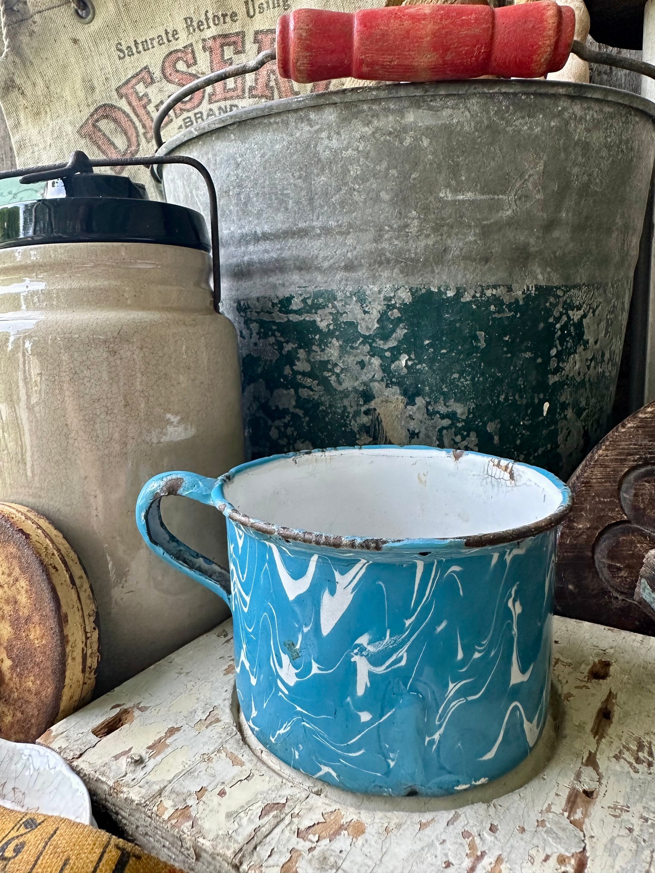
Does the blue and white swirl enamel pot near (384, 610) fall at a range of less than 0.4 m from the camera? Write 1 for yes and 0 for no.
1
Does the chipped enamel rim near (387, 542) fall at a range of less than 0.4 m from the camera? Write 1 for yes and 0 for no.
1
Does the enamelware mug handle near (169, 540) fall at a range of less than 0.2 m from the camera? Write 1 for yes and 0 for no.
0
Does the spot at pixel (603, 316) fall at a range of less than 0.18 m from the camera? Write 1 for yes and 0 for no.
0
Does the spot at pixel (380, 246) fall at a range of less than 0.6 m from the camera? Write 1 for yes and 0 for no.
1
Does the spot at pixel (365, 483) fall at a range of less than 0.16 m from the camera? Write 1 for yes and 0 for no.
0
